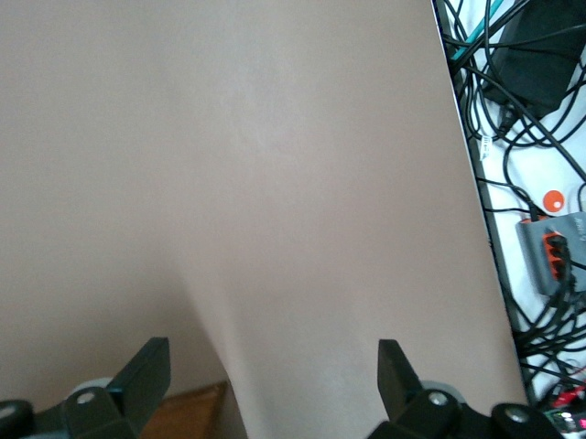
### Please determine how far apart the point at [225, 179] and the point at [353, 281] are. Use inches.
Best guess: 7.8in.

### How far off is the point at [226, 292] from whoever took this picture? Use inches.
About 16.8in from the camera.

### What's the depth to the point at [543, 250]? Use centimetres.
Roughly 43.9cm.

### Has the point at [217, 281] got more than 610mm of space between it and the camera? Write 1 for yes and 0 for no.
0

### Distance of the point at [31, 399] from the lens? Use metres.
Around 0.418m.

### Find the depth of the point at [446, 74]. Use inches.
Close to 17.0in.

